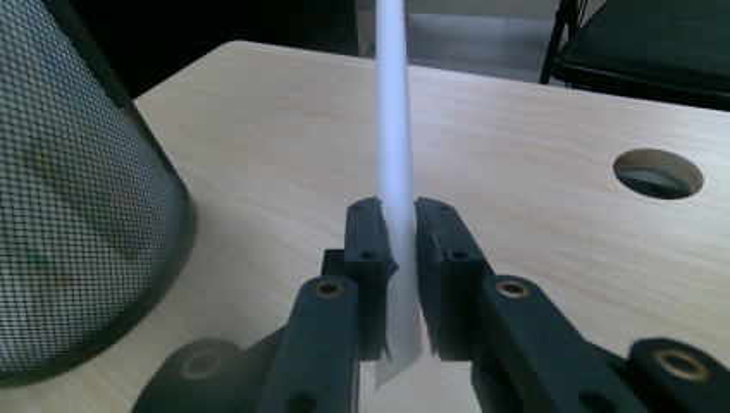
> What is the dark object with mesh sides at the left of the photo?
A mesh basket or bin.
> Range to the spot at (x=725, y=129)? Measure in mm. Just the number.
272
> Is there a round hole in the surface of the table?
Yes, there is.
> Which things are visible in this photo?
A table, a white tube, a mesh basket, a black gripper and part of a black chair.
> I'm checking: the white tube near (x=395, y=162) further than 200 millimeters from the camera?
no
